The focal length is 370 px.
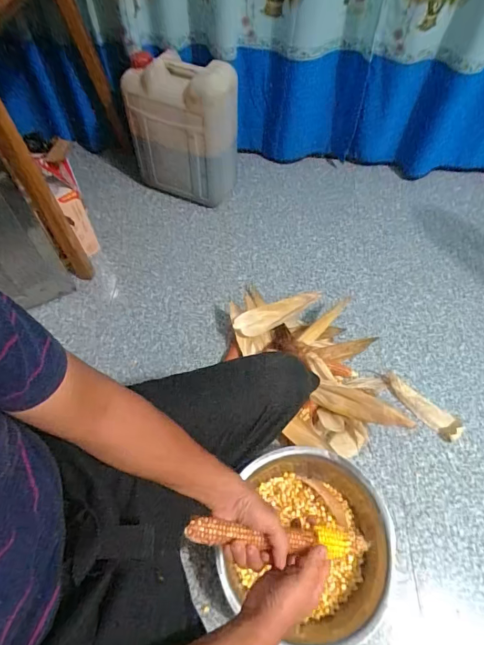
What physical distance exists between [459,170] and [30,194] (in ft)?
4.714

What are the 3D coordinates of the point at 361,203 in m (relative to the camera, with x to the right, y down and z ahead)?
(0.427, -0.425, 1.332)

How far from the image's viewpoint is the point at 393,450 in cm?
88.8

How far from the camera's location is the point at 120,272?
114.1cm

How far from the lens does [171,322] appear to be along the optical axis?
1.061 meters

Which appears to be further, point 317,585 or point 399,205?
point 399,205

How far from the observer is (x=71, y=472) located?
0.423 m

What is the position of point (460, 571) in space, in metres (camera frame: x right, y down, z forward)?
(0.448, 0.510, 0.763)

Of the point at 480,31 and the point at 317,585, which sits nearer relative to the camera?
the point at 317,585

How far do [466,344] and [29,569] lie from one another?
1.102m

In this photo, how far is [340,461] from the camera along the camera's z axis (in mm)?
778

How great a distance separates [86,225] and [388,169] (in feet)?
3.573

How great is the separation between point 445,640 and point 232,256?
1.045 meters

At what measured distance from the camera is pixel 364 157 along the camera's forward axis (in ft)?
4.954

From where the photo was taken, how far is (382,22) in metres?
1.059

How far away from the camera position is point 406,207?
4.333 ft

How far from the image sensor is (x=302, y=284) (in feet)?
3.788

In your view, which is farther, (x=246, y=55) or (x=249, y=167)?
(x=249, y=167)

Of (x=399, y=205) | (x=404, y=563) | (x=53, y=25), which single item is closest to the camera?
(x=404, y=563)

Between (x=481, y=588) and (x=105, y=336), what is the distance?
1.030 m

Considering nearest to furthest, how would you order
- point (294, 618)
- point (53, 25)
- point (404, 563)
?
point (294, 618) → point (404, 563) → point (53, 25)

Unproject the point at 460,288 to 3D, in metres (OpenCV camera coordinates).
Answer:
(0.670, -0.104, 1.138)

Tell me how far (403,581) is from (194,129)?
47.43 inches
